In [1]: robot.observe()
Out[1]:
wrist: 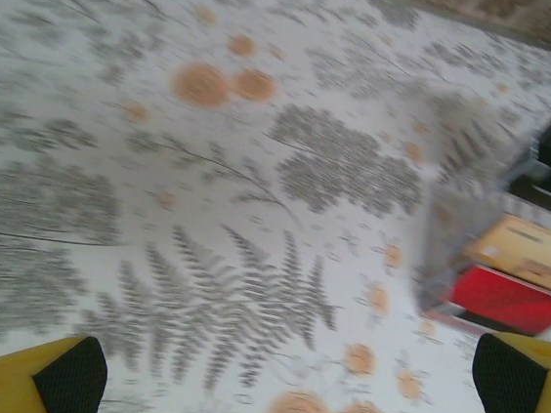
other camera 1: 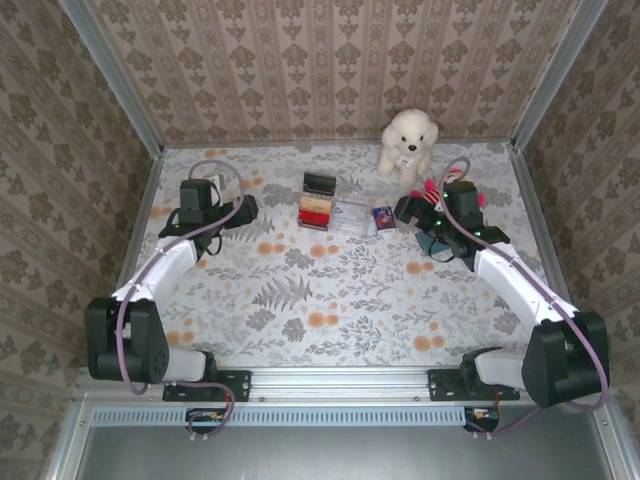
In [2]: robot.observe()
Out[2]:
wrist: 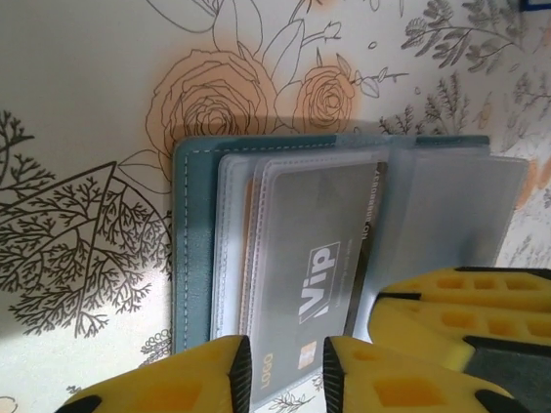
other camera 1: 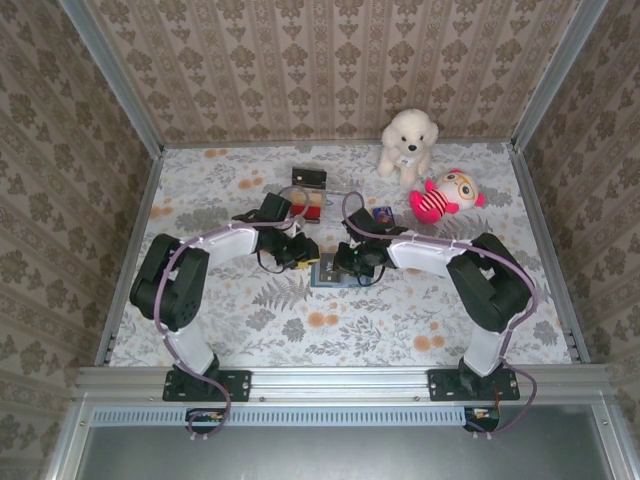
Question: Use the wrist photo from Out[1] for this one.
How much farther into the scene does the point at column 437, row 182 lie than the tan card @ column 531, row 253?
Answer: 7.4 cm

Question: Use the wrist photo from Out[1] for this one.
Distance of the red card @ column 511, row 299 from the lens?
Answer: 24.9 cm

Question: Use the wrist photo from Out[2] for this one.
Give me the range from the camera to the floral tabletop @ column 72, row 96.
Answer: 8.2 cm

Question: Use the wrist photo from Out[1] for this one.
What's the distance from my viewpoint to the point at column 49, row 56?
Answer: 25.9 cm

